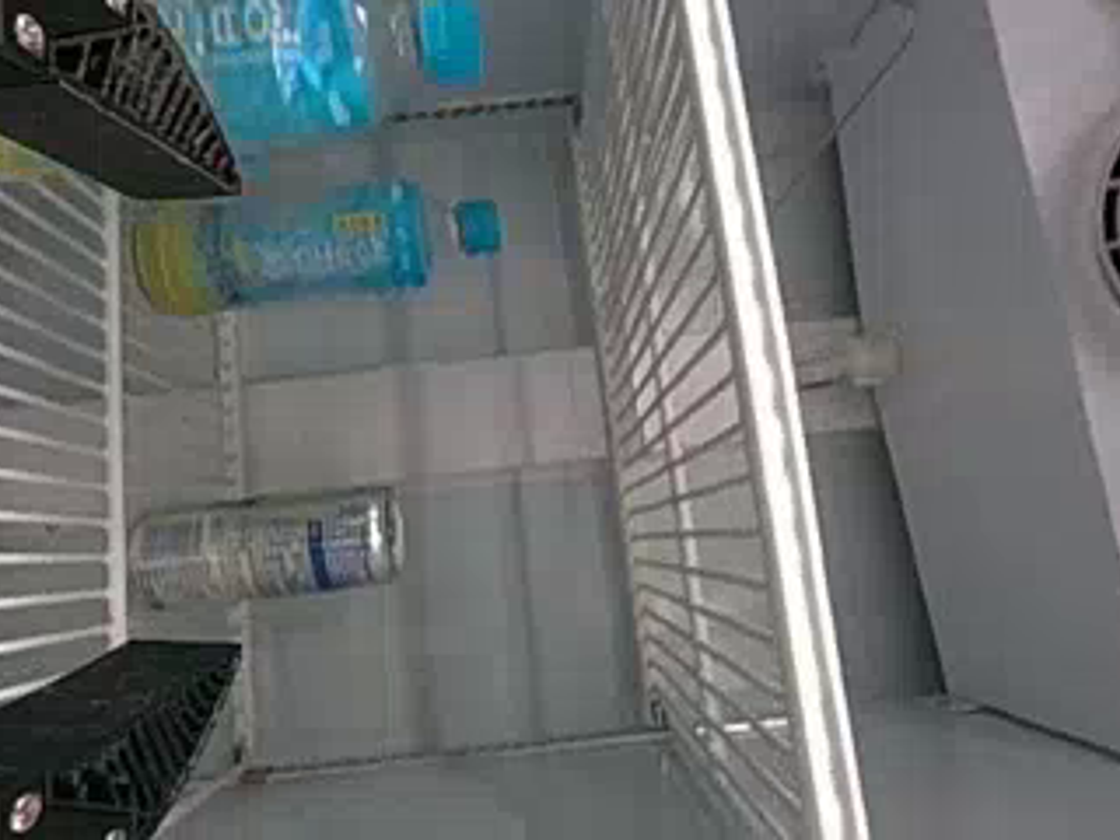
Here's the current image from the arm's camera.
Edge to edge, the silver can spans 49mm.
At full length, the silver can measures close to 135mm.
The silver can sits 376mm from the camera.
